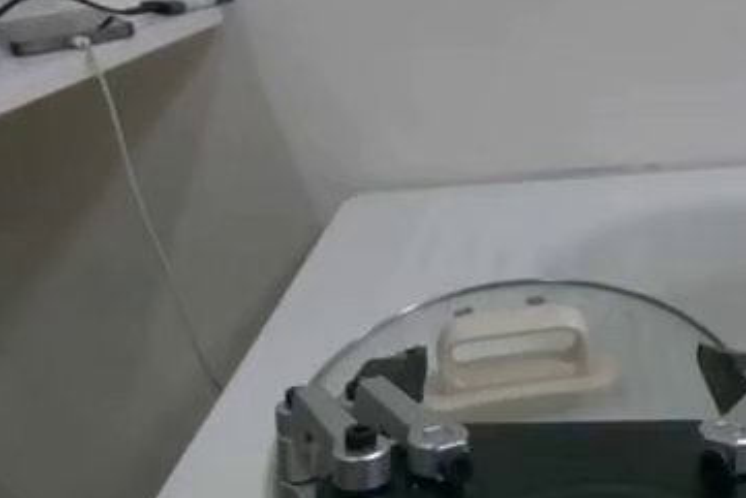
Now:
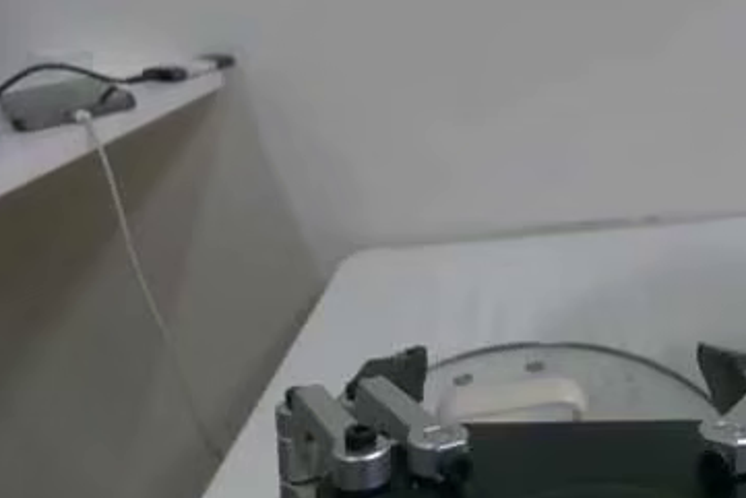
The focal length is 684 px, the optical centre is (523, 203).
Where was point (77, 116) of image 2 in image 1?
[76, 42]
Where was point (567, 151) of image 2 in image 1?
[569, 96]
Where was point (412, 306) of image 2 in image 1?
[412, 246]
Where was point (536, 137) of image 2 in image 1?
[538, 81]
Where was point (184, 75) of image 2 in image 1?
[183, 9]
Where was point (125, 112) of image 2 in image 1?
[124, 40]
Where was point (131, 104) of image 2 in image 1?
[130, 33]
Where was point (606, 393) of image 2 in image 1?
[608, 325]
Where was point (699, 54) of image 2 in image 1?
out of view
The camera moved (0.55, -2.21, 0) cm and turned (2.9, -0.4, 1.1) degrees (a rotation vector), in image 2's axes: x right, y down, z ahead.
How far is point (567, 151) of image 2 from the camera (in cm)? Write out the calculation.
Same point in image 1: (569, 96)
Lens distortion: small
Without the rotation = (569, 96) rotated by (-2.9, 0.4, -1.1) degrees = (572, 130)
Shift in y = 130 - 151 = -21 px
Pixels from centre = 130 - 203 = -73 px
Depth = (focal length · move down - pixels from centre · move ahead) / shift = (684 · (-2.21) - (-73) · 0) / (-21) = (-1511.64 - 0) / (-21) = -1511.64 / (-21) = 72.0 cm
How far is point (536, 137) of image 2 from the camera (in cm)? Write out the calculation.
Same point in image 1: (538, 81)
Lens distortion: small
Without the rotation = (538, 81) rotated by (-2.9, 0.4, -1.1) degrees = (541, 116)
Shift in y = 116 - 137 = -21 px
Pixels from centre = 116 - 203 = -87 px
Depth = (focal length · move down - pixels from centre · move ahead) / shift = (684 · (-2.21) - (-87) · 0) / (-21) = (-1511.64 - 0) / (-21) = -1511.64 / (-21) = 72.0 cm
